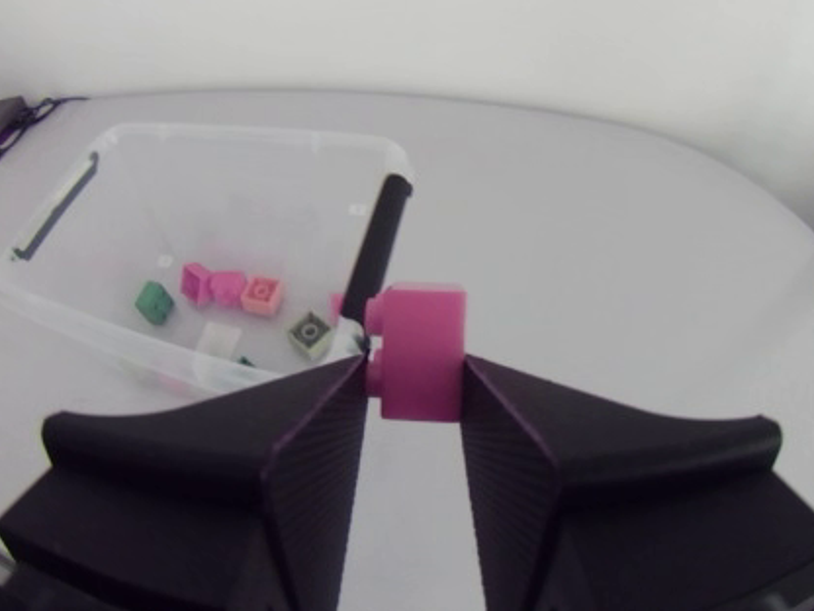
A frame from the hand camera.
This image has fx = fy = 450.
camera depth of the pink brick: 4 in.
